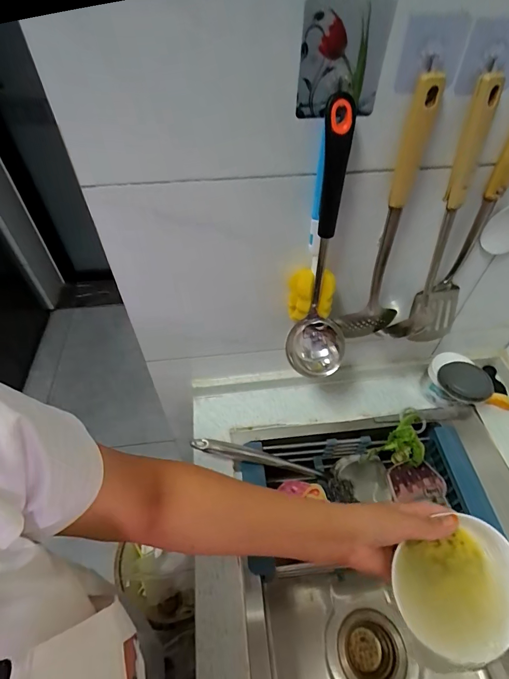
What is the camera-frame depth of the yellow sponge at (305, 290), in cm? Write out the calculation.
Opposite edges: (302, 267), (302, 319)
Physical size parallel to the image plane ≈ 7.1 cm
Size in the image = 319 − 267 = 52 px
Focal length ≈ 370 px
Distance from the camera = focal length × physical size / size in the image = 370 × 7.1 / 52 = 50.5 cm
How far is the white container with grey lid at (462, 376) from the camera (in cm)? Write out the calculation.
Opposite edges: (420, 383), (493, 384)
Physical size parallel to the image plane ≈ 13.1 cm
Size in the image = √((493 − 420)² + (384 − 383)²) = 73 px
Distance from the camera = focal length × physical size / size in the image = 370 × 13.1 / 73 = 66.4 cm
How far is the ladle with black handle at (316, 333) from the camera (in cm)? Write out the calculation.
Opposite edges: (330, 100), (318, 377)
Physical size parallel to the image plane ≈ 32.3 cm
Size in the image = √((330 − 318)² + (377 − 100)²) = 277 px
Distance from the camera = focal length × physical size / size in the image = 370 × 32.3 / 277 = 43.1 cm
